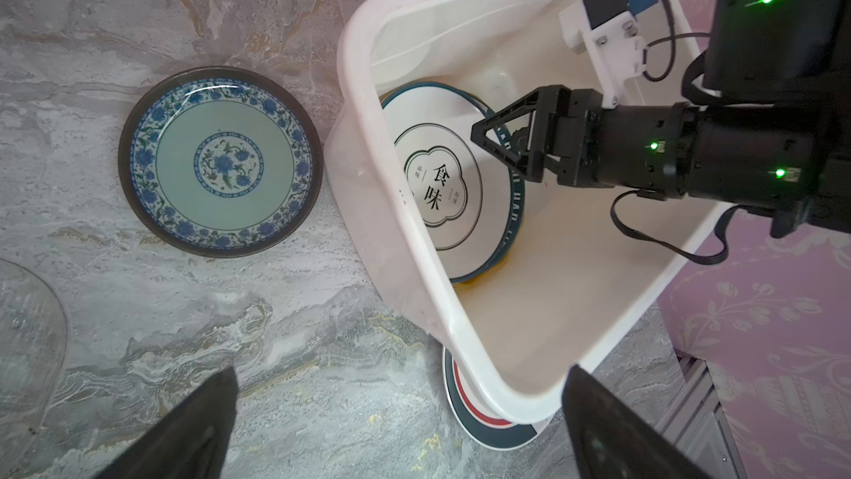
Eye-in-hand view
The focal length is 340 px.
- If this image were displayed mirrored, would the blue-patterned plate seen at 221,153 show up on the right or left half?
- right
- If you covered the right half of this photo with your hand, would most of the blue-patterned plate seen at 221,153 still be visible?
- yes
